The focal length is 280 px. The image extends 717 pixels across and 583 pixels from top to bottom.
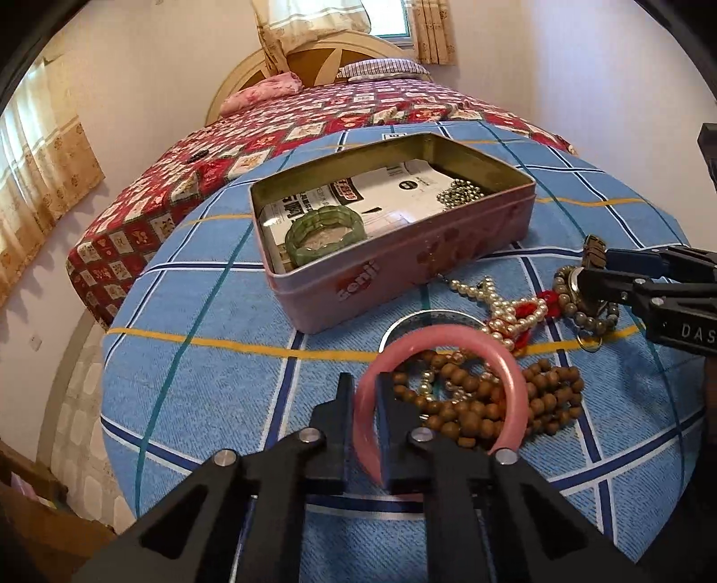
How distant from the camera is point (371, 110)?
0.51 meters

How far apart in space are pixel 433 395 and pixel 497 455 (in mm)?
64

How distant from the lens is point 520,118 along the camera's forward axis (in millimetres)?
511

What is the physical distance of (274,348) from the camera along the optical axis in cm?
15.6

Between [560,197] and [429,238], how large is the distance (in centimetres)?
19.7

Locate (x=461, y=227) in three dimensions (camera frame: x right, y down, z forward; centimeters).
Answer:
(6.1, -4.9, 15.5)

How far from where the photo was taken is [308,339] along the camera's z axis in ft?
0.53

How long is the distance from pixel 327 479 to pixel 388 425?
0.03 m

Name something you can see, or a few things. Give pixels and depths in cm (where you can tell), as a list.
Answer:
- pink pillow (265, 91): 136.9 cm
- window (390, 17)
- red patterned quilt (313, 117): 57.4 cm

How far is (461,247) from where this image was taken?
0.17 meters

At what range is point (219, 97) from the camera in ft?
5.23

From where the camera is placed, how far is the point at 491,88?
1580mm

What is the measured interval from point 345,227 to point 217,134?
1.12 meters

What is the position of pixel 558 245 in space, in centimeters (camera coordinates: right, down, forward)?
(15.8, -5.0, 17.6)

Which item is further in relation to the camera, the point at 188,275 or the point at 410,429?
the point at 188,275

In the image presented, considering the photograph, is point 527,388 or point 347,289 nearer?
point 527,388

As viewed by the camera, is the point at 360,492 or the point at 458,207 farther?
the point at 458,207

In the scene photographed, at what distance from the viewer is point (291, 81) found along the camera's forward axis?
4.628ft
